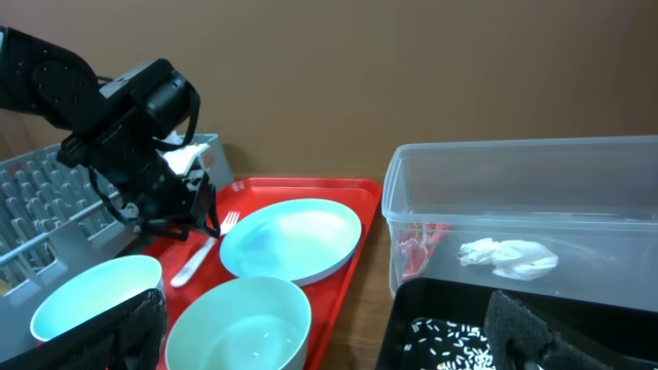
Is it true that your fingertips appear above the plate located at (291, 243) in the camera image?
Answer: no
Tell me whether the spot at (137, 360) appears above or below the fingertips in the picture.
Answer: below
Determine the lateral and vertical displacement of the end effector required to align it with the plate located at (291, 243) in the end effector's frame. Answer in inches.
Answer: left: 1.9 in; down: 7.4 in
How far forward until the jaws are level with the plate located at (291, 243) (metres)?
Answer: approximately 0.305 m
